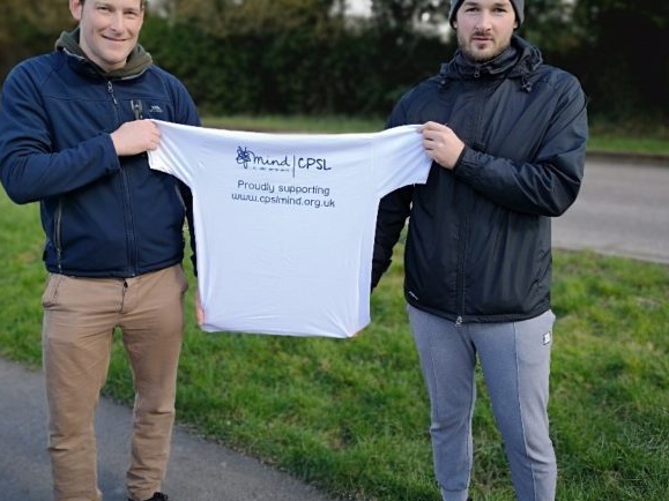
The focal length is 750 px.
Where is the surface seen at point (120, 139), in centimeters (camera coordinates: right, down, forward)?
(-83, -43, 290)

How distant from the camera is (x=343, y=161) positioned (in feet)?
10.4

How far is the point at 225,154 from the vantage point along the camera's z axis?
3.23m

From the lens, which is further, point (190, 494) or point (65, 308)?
point (190, 494)

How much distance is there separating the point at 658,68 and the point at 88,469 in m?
18.5

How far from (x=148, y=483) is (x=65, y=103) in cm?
174

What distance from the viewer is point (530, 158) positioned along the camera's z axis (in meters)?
2.82

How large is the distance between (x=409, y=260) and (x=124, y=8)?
4.92ft

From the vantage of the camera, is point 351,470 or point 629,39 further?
point 629,39

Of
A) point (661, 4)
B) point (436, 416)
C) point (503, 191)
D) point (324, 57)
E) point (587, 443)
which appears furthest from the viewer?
point (324, 57)

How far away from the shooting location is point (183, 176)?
10.5ft

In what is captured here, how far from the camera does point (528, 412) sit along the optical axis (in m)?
2.93

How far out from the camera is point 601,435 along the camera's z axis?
12.8 feet

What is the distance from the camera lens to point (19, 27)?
107ft

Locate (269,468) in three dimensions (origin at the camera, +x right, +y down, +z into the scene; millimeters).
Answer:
(-340, 1145, 3888)

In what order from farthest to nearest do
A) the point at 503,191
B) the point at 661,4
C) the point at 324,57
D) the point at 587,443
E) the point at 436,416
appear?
the point at 324,57, the point at 661,4, the point at 587,443, the point at 436,416, the point at 503,191

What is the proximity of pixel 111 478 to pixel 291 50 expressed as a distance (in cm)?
2130

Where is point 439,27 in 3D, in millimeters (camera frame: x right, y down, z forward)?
(2905, -6190, 21098)

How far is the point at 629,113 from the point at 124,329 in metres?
17.8

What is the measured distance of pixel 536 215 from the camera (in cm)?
285

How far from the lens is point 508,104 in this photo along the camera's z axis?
2.82 m

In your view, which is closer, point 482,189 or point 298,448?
point 482,189

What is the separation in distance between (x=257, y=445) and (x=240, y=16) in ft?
70.0
